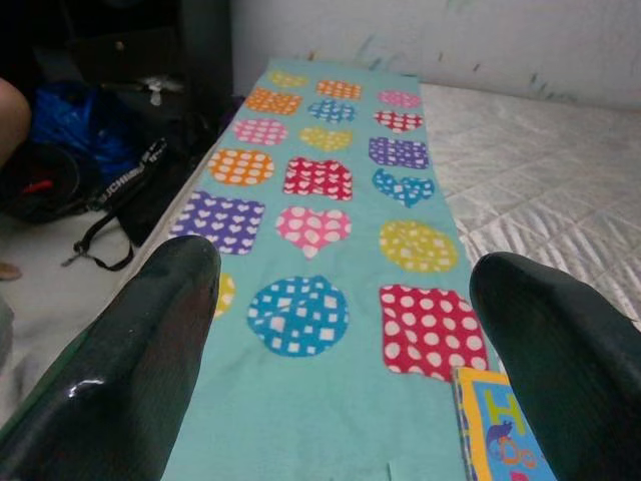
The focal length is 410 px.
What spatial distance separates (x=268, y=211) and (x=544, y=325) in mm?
626

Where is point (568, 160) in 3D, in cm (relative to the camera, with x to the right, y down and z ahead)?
(57.1, -18.6, 95.5)

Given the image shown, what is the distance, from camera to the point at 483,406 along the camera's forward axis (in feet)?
1.463

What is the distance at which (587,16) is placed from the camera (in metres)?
1.151

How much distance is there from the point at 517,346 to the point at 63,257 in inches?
48.01

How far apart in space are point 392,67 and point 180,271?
1347mm

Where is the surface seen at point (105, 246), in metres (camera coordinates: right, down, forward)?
(-0.593, 0.016, 1.105)

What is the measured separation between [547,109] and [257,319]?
3.694 feet

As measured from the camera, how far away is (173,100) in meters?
1.083

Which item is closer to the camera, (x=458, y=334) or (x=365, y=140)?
(x=458, y=334)

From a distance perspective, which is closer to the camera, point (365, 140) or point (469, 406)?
point (469, 406)

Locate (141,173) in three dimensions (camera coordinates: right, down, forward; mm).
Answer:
(-512, -185, 1144)

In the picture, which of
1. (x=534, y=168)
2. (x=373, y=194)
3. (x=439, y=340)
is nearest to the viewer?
(x=439, y=340)

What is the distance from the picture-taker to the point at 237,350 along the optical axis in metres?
0.468

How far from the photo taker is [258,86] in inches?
42.06

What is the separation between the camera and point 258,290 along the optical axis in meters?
0.545

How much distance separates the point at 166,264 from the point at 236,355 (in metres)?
0.407

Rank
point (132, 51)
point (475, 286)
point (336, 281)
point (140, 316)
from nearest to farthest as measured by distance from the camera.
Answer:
1. point (140, 316)
2. point (475, 286)
3. point (336, 281)
4. point (132, 51)

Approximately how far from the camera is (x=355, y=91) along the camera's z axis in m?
1.136

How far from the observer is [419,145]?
3.061 feet

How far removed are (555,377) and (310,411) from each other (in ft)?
1.269

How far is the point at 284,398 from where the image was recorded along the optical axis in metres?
0.431
